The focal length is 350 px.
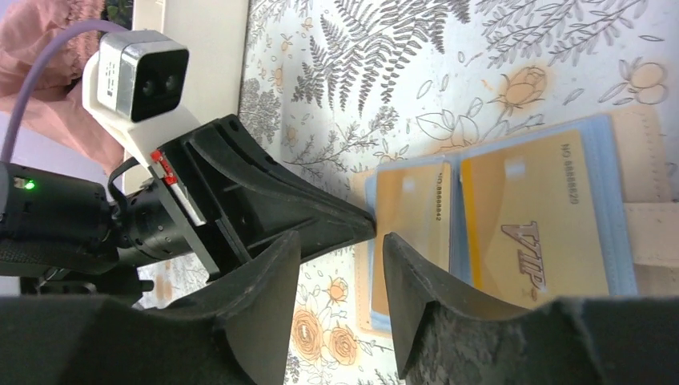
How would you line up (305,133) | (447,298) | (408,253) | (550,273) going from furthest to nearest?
(305,133)
(550,273)
(408,253)
(447,298)

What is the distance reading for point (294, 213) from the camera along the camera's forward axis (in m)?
0.21

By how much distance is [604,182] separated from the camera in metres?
0.14

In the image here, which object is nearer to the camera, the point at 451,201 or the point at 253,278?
the point at 253,278

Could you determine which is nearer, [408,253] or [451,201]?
[408,253]

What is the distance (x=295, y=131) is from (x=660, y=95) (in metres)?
0.23

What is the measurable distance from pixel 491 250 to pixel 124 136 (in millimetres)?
199

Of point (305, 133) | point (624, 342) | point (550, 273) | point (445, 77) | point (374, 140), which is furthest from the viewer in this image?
point (305, 133)

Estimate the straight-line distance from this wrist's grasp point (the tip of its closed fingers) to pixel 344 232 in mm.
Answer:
64

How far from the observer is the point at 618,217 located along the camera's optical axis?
0.443 ft

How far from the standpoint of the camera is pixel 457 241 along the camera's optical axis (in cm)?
17.5

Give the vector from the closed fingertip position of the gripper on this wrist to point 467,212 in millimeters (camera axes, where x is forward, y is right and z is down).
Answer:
(22, 62, -11)

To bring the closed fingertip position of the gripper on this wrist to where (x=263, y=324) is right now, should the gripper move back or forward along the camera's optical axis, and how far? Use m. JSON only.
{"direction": "back", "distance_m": 0.064}

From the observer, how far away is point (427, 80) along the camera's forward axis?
0.654 feet

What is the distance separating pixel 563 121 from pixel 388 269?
102 mm

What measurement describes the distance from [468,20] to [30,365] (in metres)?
0.21

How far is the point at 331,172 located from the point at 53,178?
0.565 feet

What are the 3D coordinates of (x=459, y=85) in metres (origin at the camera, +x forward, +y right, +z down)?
(0.186, 0.063, -0.060)

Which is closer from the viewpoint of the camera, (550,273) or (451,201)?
(550,273)

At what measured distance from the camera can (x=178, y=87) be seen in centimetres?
21.1

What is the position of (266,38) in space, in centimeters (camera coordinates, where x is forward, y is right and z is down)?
(32.2, -7.2, -14.8)

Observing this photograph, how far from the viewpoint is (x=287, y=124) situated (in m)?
0.30

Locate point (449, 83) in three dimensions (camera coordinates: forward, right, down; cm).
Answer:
(19.0, 5.9, -6.2)

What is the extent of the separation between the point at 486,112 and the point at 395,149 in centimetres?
5.9

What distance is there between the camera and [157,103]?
20.0 cm

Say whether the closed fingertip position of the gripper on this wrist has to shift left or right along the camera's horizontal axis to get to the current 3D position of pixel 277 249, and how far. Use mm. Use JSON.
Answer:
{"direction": "left", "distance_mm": 21}

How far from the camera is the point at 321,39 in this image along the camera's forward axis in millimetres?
267
